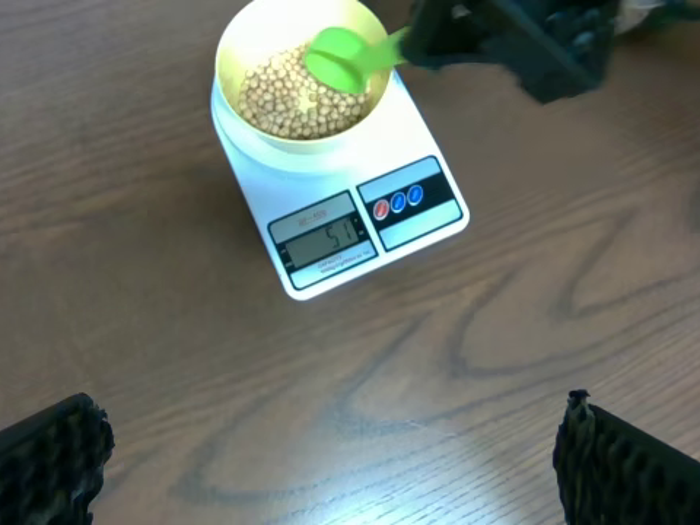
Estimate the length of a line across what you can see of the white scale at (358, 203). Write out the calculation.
Real span ~ 15.0 cm
Opposite edges: (246, 197), (423, 121)
Span in pixels = sqrt((423 - 246)**2 + (197 - 121)**2) = 193 px
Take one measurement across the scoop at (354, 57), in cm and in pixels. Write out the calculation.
Real span ~ 3.7 cm
Opposite edges: (354, 92), (355, 34)
Span in pixels = sqrt((355 - 354)**2 + (92 - 34)**2) = 58 px
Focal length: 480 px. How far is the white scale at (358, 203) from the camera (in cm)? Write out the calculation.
Depth = focal length * real span / span in pixels = 480 * 15.0 / 193 = 37.3 cm
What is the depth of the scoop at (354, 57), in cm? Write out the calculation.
Depth = focal length * real span / span in pixels = 480 * 3.7 / 58 = 30.6 cm
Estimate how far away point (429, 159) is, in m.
0.365
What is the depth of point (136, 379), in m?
0.342
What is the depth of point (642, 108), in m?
0.404
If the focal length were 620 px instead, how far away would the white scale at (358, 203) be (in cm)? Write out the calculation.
Depth = focal length * real span / span in pixels = 620 * 15.0 / 193 = 48.2 cm
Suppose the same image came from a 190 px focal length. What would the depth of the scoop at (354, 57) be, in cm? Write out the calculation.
Depth = focal length * real span / span in pixels = 190 * 3.7 / 58 = 12.1 cm
